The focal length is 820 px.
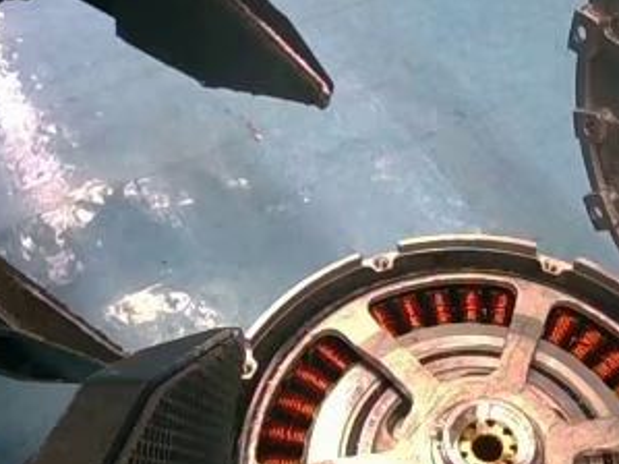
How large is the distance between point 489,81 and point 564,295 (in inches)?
4.46

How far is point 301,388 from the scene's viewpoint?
16.0cm

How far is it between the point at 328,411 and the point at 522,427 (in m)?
0.037

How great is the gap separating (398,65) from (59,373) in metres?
0.162

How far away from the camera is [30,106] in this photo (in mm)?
255

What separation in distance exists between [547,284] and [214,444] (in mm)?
93

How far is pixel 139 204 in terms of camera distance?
228 millimetres

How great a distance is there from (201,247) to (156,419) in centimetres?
14.0

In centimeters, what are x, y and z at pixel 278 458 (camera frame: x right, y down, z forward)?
(-0.5, 4.2, 15.0)

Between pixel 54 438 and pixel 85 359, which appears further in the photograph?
pixel 85 359

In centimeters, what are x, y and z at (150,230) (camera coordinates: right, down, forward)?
(-4.1, 0.0, 22.2)

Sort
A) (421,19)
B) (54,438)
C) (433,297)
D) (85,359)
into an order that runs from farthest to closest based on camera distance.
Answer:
(421,19)
(433,297)
(85,359)
(54,438)

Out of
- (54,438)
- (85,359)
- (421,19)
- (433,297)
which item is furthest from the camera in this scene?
(421,19)

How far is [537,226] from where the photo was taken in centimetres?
22.0

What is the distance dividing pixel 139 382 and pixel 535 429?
90 mm

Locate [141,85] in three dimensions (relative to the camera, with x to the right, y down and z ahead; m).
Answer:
(-0.050, -0.044, 0.259)

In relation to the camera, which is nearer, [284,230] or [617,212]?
[617,212]

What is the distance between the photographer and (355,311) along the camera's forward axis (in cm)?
16.5

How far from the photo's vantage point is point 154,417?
0.258 feet

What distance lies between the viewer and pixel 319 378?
16.2 cm

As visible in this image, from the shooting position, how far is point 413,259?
172mm

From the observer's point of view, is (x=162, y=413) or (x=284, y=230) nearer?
(x=162, y=413)

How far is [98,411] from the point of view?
3.11 inches
